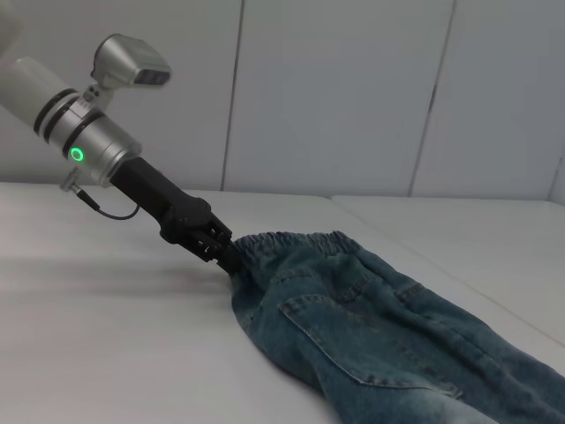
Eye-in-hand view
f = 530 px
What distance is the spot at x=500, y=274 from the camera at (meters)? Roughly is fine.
0.70 m.
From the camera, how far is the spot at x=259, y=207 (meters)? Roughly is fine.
0.84 m.
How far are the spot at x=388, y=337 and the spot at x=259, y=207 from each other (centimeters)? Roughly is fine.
43 cm.
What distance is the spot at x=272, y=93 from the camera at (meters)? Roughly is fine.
0.85 m.
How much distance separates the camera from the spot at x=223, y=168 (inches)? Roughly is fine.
34 in.
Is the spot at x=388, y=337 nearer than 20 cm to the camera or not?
No.
